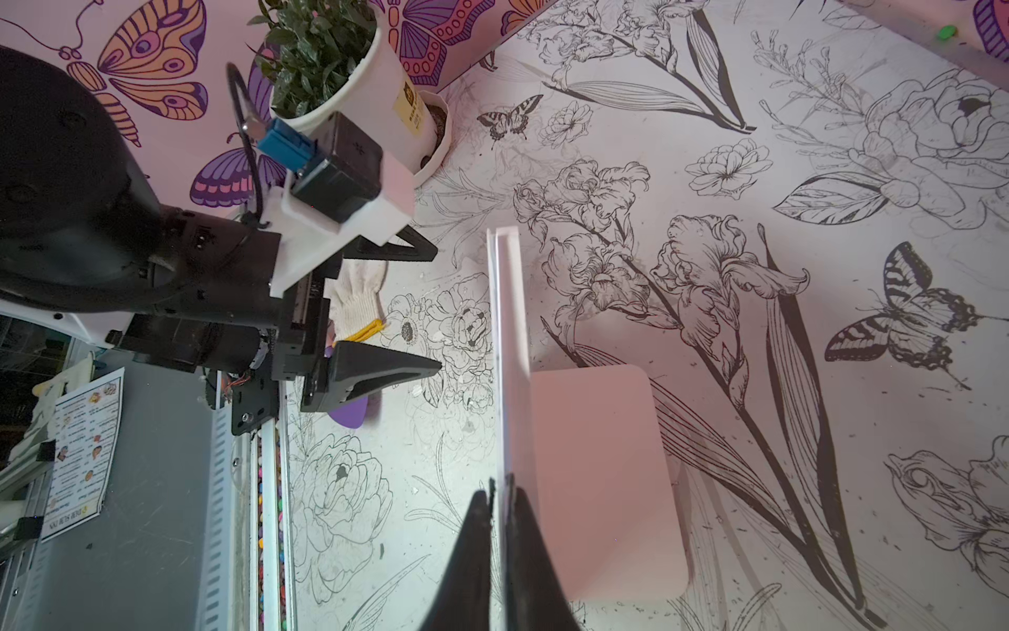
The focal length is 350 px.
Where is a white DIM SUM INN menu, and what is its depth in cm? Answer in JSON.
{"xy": [89, 408], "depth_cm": 59.4}
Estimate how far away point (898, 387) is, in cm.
22.9
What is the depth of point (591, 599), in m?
0.249
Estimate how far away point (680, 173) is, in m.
0.338
